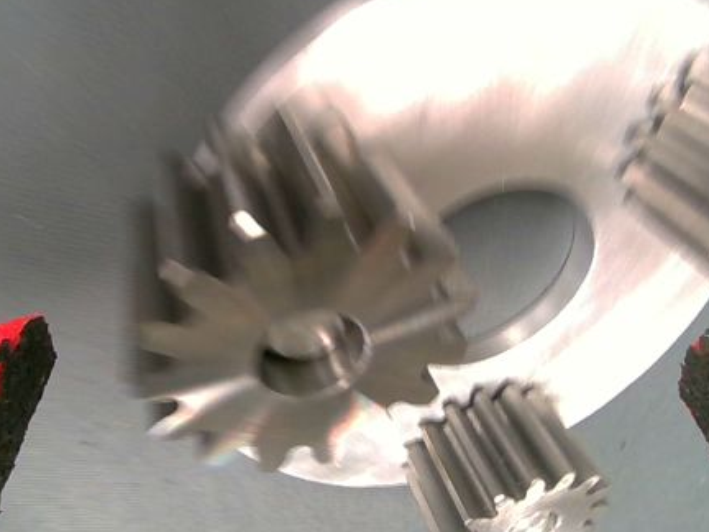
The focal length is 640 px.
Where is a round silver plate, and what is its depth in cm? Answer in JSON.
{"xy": [499, 73], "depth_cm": 10.8}
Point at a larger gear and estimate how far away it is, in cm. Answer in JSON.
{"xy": [317, 298], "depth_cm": 8.2}
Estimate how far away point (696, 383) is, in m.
0.095
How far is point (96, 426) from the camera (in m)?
0.140
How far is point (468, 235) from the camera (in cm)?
13.6
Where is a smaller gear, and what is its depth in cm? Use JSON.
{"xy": [506, 488], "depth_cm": 13.9}
